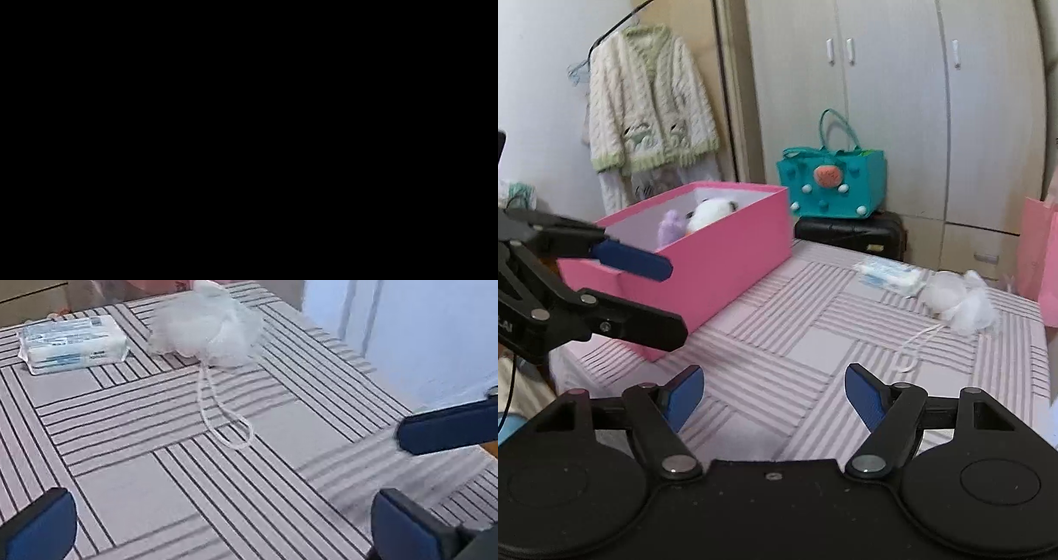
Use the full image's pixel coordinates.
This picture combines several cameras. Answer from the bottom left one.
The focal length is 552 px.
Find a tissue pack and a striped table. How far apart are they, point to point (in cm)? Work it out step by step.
Tissue pack: at (74, 348), depth ≈ 41.3 cm
Striped table: at (183, 496), depth ≈ 32.5 cm
Offset in the image plane ≈ 12.8 cm
Depth offset = 41.3 - 32.5 = 8.8 cm
Total distance = √(offset in the image plane² + depth offset²) = √(12.8² + 8.8²) = 15.5 cm
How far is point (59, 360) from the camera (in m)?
0.41
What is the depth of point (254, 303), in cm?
54.6
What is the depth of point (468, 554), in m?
0.09
